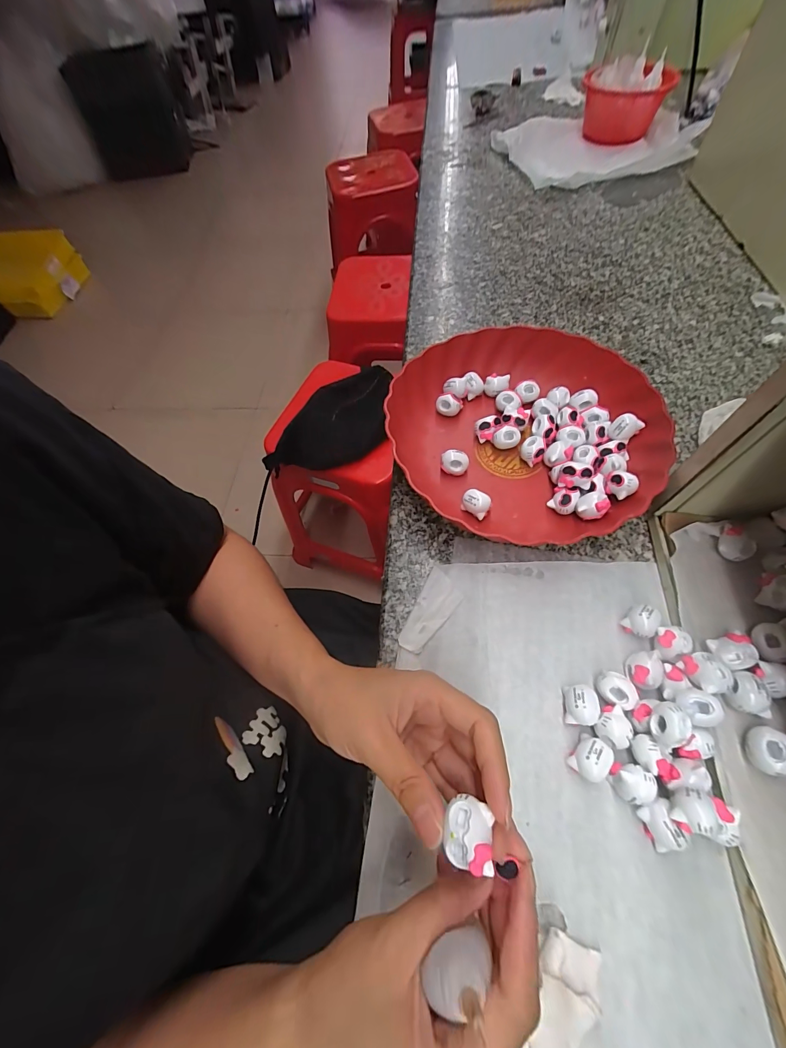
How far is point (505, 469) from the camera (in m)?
0.337
